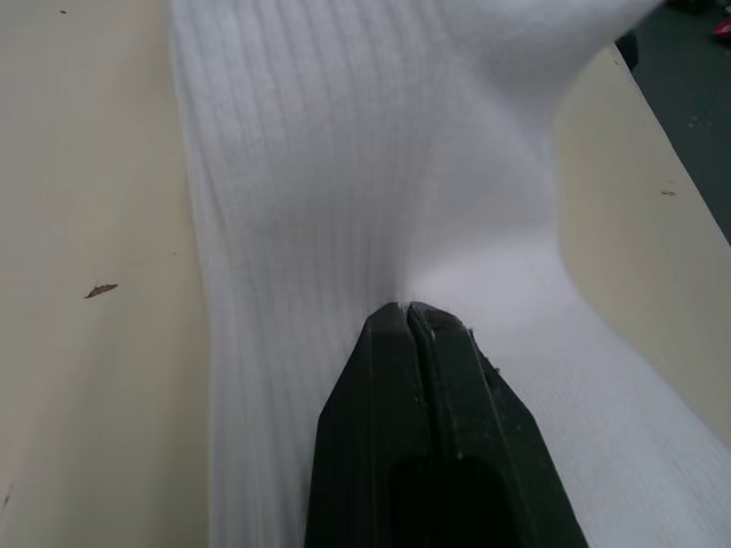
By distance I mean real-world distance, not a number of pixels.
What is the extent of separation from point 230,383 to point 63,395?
42 millimetres

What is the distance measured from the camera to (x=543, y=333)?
98 millimetres

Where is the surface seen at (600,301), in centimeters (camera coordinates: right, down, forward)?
(5.7, 0.7, 10.8)

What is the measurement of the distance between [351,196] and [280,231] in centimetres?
1.5

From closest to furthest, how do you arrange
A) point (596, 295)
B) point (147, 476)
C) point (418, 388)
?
point (418, 388) < point (147, 476) < point (596, 295)

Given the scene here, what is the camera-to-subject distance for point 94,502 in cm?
8.5

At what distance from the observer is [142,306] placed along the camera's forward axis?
0.103 metres

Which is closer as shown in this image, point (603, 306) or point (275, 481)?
point (275, 481)

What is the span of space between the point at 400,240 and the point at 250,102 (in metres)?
0.039

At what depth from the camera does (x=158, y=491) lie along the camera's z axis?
3.24 inches

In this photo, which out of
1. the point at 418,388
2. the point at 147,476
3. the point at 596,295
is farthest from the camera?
the point at 596,295

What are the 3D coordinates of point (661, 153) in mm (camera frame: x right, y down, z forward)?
(90, -36, 136)

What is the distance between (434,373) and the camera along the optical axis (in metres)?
0.067

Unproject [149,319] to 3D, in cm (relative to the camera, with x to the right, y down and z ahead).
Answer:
(-4.8, 1.1, 10.1)

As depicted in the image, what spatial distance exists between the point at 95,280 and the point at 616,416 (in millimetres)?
120

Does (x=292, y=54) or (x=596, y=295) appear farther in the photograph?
(x=596, y=295)

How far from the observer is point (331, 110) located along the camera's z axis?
0.260 feet

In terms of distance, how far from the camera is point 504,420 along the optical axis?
61 mm

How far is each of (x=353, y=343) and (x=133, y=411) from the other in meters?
0.048

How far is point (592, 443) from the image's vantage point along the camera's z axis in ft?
0.269

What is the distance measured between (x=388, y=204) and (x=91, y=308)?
0.075 metres

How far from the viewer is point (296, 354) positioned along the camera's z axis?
8.5 cm

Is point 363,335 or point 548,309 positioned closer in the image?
point 363,335
